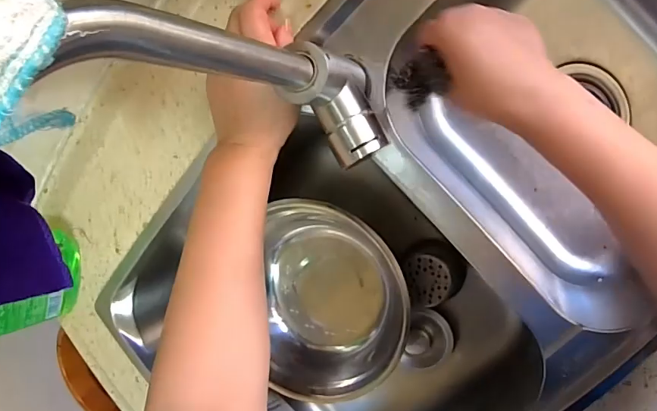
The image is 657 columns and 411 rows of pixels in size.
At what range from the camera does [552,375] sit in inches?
13.11

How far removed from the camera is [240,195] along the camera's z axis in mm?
320

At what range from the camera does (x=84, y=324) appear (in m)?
0.51

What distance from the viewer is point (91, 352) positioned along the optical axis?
0.52 meters

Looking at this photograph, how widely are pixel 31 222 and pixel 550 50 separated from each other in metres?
0.47

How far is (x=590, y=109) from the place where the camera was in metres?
0.24

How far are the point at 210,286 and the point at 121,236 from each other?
0.23 m

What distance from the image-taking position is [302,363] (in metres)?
0.54

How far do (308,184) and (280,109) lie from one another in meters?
0.22

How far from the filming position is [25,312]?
0.43 metres

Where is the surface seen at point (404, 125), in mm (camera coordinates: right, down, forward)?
(73, -77, 444)

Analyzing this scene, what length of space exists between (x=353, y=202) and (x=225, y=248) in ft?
0.89

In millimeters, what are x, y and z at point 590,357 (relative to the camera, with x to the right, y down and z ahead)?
(210, 124, 319)

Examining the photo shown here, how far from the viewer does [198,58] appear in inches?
7.51

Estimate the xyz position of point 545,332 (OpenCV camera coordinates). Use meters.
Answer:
(0.173, 0.104, 0.338)

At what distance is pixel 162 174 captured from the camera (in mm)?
437

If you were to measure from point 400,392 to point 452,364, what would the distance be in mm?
72
